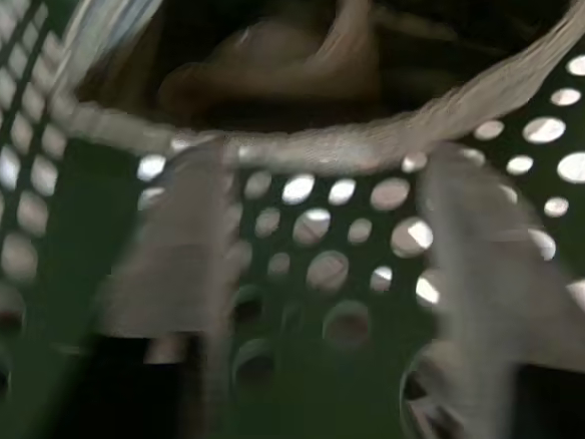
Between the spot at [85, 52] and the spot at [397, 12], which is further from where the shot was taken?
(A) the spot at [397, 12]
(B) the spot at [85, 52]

A

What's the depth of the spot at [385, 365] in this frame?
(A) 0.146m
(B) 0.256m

B

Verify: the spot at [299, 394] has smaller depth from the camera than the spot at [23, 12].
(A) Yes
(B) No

A

